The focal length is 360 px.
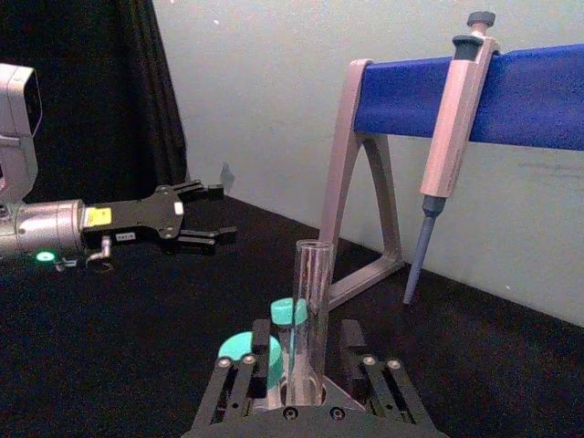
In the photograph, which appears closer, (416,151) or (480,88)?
(480,88)

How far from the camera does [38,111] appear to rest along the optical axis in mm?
292

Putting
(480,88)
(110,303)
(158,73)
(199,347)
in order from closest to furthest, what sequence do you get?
(480,88), (199,347), (110,303), (158,73)

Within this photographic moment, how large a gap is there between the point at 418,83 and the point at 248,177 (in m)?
0.520

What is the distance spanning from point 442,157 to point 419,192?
215mm

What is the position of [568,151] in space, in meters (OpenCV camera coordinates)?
(0.269, -0.065, 0.343)

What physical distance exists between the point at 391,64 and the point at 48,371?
0.450 m

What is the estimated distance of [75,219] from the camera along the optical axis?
0.342 meters

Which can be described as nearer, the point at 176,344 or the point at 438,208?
the point at 438,208

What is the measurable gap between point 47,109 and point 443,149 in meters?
0.889

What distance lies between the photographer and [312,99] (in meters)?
0.584

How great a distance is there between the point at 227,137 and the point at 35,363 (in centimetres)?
57.0

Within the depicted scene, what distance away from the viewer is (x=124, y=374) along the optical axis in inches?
13.43

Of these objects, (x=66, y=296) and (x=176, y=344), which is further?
(x=66, y=296)

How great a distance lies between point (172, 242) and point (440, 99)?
279 mm

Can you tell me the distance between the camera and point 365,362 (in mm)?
138

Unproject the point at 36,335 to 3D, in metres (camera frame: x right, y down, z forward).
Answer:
(-0.289, 0.133, 0.407)

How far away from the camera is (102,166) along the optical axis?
3.021ft

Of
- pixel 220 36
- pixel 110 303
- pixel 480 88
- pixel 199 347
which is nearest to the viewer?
pixel 480 88

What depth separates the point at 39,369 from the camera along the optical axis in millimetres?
354

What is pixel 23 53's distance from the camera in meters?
0.768

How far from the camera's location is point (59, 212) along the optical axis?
341mm

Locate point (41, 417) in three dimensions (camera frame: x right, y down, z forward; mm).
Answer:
(-209, 167, 300)
